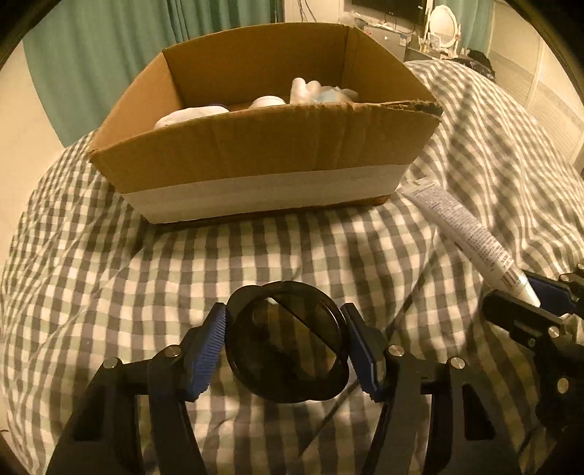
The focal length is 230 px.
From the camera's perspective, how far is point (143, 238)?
0.534 feet

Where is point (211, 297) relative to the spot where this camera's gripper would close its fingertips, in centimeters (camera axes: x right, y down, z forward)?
(-5.1, 0.0, 1.1)

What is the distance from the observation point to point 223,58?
7.43 inches

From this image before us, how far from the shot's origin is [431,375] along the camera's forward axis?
0.060 meters

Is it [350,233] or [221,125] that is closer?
[221,125]

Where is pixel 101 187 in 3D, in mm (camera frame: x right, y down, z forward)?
(-219, -68, 189)

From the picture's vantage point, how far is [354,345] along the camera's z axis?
0.090 meters

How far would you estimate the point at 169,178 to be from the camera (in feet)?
0.381

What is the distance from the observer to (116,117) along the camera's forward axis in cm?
9.9

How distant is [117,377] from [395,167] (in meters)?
0.187

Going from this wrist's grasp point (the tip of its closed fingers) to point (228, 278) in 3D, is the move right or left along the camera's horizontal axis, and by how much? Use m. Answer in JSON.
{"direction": "left", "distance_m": 0.040}

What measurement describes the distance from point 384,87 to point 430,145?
0.280 ft

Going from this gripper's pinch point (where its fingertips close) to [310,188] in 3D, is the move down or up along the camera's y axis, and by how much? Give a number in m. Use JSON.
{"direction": "up", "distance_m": 0.073}

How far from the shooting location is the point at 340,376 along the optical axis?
93 mm

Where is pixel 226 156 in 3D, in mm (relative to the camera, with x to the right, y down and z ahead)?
(-33, -47, 111)

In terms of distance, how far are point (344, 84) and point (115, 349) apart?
0.346 m

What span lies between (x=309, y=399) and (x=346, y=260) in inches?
3.75

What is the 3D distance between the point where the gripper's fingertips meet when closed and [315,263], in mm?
38

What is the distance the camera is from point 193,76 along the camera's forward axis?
201 mm

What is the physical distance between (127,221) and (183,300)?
0.342 feet

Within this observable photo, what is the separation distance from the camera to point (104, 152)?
3.33 inches

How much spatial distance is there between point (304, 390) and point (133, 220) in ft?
0.637

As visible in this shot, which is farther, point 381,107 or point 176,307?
point 176,307

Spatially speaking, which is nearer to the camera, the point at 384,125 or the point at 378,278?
the point at 384,125

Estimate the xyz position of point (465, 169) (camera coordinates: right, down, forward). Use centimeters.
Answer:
(18.1, -7.7, 16.5)
